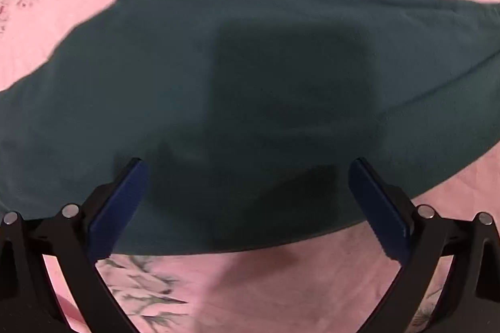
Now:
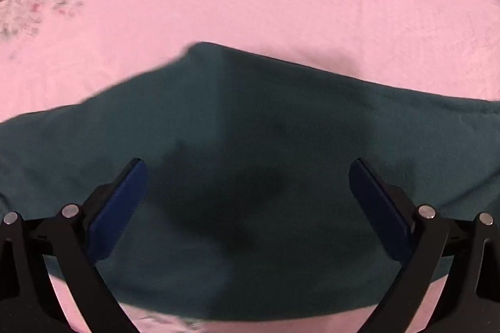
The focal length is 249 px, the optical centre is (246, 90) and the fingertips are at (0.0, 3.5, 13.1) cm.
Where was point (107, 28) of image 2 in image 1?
[60, 4]
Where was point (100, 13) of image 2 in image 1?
out of view
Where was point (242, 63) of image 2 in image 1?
out of view
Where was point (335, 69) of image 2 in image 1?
out of view
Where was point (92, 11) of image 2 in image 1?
out of view
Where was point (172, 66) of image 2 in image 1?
[104, 12]
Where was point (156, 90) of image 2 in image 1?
[94, 36]
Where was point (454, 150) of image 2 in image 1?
[407, 46]
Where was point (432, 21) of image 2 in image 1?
out of view
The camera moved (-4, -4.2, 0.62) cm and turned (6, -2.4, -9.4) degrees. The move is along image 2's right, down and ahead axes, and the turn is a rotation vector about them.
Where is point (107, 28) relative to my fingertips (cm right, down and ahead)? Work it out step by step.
In image 1: (60, 4)
Lens distortion: too large to triangulate
Depth ~ 22.1 cm
Right of the camera ~ -14.3 cm
Down from the camera ~ -6.3 cm
From the fingertips = (right, down, depth) - fingertips = (-14.3, -6.3, 22.1) - (0.0, 3.5, 13.1) = (-14.3, -9.8, 9.0) cm
Would the fingertips close on that exact spot? no
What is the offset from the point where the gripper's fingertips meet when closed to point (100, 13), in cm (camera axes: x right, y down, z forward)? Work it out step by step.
In image 1: out of view, so can't triangulate
Depth ~ 23.3 cm
Right of the camera ~ -16.4 cm
Down from the camera ~ -8.6 cm
From the fingertips = (right, down, depth) - fingertips = (-16.4, -8.6, 23.3) - (0.0, 3.5, 13.1) = (-16.4, -12.1, 10.2) cm
Would the fingertips close on that exact spot? no
